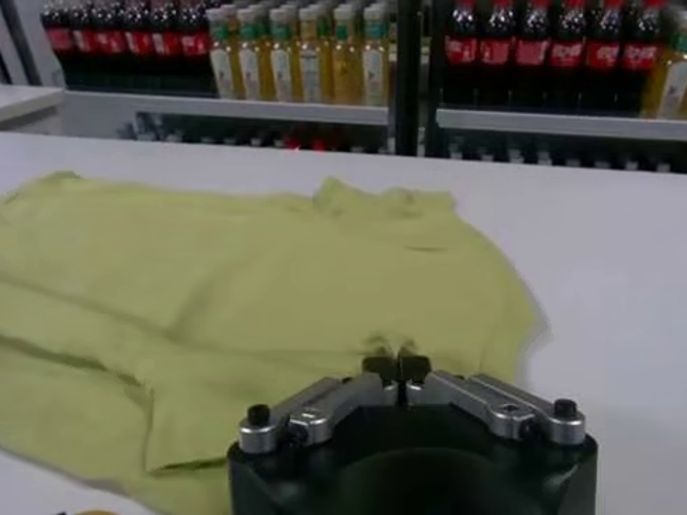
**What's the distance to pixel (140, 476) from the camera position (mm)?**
232 millimeters, roughly.

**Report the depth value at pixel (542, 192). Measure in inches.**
18.9 inches from the camera.

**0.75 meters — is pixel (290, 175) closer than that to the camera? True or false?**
True.

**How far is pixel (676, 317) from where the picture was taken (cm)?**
Maybe 30.5 centimeters.

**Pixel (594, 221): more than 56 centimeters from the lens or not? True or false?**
False.

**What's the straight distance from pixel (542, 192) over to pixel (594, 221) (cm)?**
~7.3 centimeters

